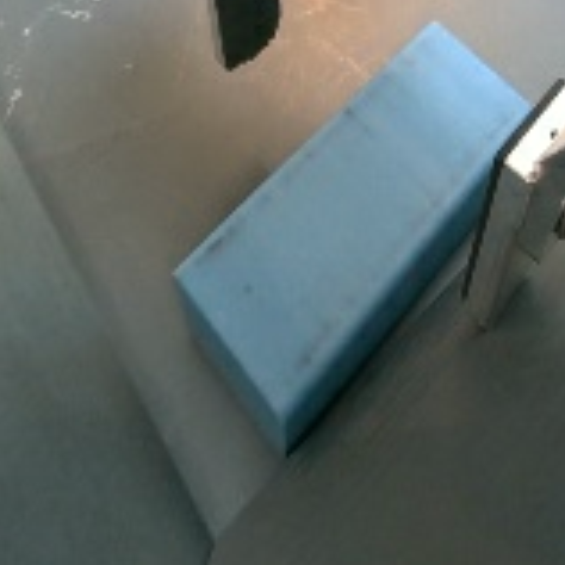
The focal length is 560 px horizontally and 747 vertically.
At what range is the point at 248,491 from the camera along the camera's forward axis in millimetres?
142

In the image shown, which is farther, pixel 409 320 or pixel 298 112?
pixel 298 112

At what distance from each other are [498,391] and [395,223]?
46 mm

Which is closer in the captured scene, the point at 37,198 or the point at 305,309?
the point at 305,309

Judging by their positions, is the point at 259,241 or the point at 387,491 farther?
the point at 259,241

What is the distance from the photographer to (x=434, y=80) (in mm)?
159

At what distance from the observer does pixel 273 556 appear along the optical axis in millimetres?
112

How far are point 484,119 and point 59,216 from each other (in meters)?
0.129

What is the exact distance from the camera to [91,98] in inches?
7.60

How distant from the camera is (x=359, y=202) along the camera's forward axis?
143mm

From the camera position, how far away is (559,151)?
0.319ft

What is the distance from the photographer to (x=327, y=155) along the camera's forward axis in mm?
149

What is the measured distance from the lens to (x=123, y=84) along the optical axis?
0.641 feet

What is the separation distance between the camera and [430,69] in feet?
0.527

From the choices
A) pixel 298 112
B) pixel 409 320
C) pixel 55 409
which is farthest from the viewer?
pixel 298 112

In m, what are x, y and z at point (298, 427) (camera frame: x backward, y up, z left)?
(-0.129, -0.025, -0.004)

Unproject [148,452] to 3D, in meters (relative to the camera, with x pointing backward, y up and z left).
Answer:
(-0.134, -0.030, 0.031)

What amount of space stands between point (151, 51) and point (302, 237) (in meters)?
0.096

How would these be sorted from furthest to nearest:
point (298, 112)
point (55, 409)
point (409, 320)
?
point (298, 112) → point (409, 320) → point (55, 409)

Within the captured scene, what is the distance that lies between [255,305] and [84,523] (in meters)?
0.049

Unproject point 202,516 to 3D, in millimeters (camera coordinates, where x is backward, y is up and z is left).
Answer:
(-140, -43, 19)

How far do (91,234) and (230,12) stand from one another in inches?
2.57
